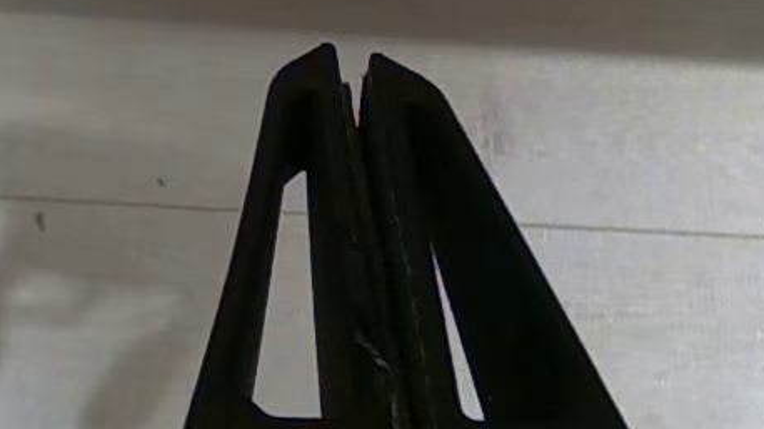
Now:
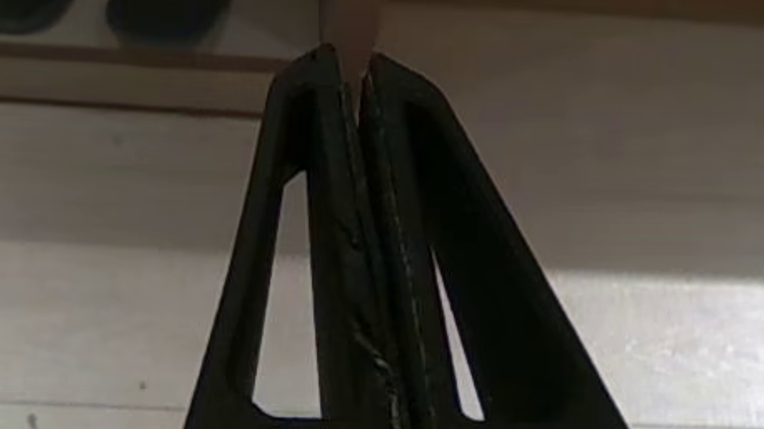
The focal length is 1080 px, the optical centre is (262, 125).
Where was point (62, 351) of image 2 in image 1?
[72, 141]
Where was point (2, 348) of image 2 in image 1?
[6, 137]
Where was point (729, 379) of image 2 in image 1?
out of view
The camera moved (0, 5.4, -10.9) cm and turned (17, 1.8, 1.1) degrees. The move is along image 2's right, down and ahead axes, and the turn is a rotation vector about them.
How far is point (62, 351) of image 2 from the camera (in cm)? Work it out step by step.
Same point in image 1: (72, 141)
Lens distortion: small
With the camera's turn undone = (72, 141) rotated by (-17, -1.8, -1.1) degrees = (29, 478)
Disparity in y = 478 − 351 = 127 px
Pixels from centre = 478 − 125 = 353 px
Depth = (focal length × move down − pixels from centre × move ahead) ÷ disparity = (1080 × 5.4 − 353 × (-10.9)) ÷ 127 = (5832 − (-3847.7)) ÷ 127 = 9679.7 ÷ 127 = 76.2 cm
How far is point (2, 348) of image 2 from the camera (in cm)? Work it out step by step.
Same point in image 1: (6, 137)
Lens distortion: small
With the camera's turn undone = (6, 137) rotated by (-17, -1.8, -1.1) degrees = (-41, 476)
Disparity in y = 476 − 348 = 128 px
Pixels from centre = 476 − 125 = 351 px
Depth = (focal length × move down − pixels from centre × move ahead) ÷ disparity = (1080 × 5.4 − 351 × (-10.9)) ÷ 128 = (5832 − (-3825.9)) ÷ 128 = 9657.9 ÷ 128 = 75.5 cm
